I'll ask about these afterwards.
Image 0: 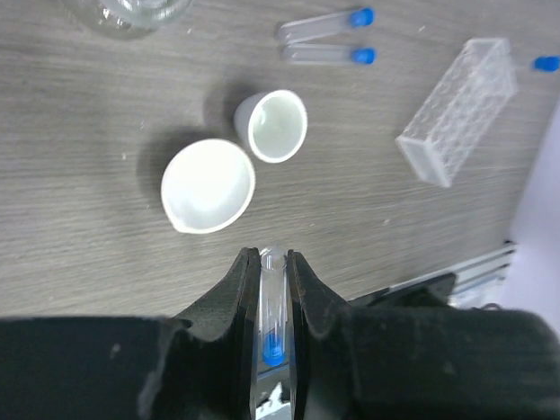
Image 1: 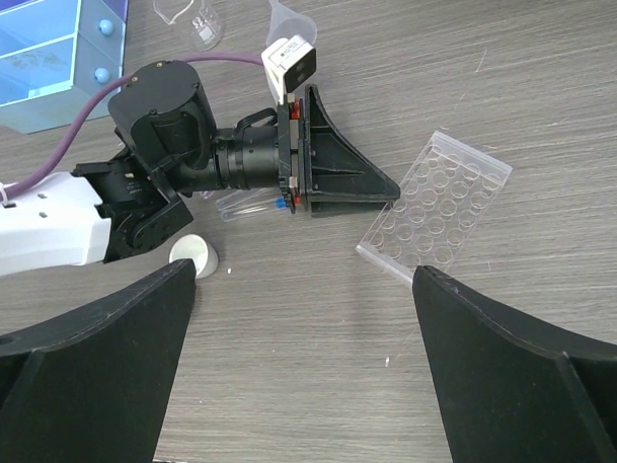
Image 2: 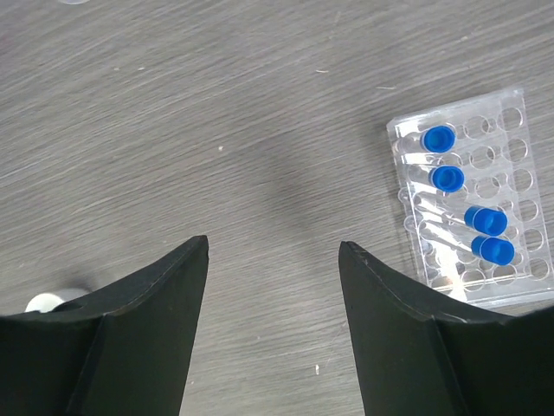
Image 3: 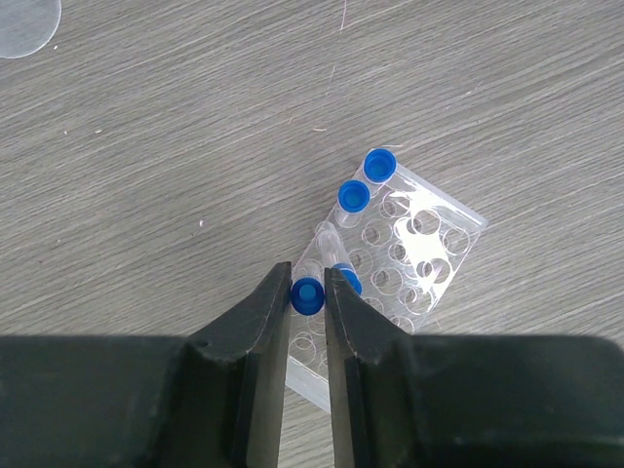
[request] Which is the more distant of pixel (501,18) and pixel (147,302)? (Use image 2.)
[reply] Pixel (501,18)
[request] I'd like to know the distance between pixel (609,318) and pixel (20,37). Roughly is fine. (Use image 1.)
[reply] Approximately 779 millimeters
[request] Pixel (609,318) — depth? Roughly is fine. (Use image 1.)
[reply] Approximately 319 millimeters
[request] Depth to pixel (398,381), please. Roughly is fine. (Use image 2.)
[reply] Approximately 77 millimeters
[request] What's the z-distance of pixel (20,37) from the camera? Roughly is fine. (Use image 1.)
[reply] Approximately 559 millimeters
